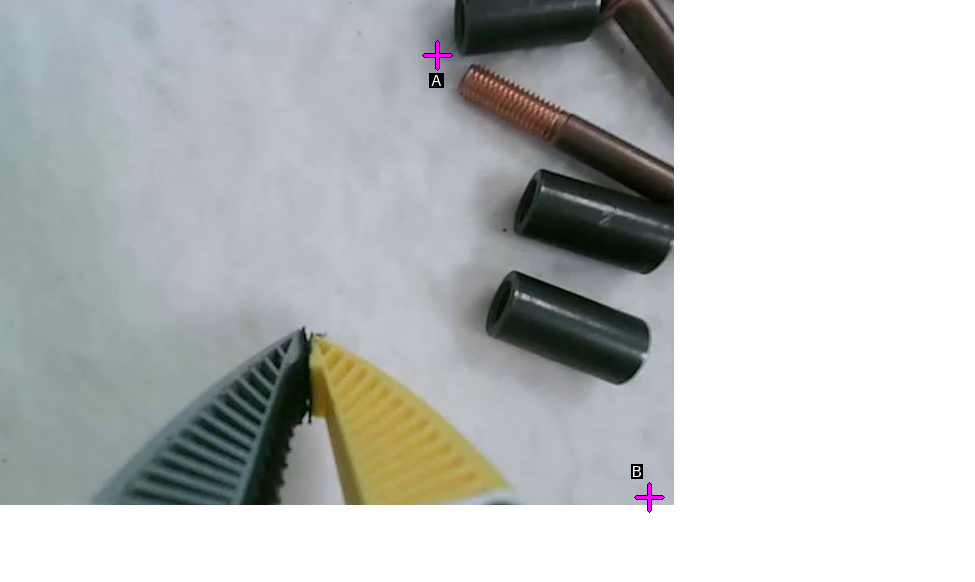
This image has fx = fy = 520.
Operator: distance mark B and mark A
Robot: About 0.132 m
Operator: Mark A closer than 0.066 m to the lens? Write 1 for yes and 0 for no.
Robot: 0
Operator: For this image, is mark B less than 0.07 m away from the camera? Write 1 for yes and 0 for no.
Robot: 0
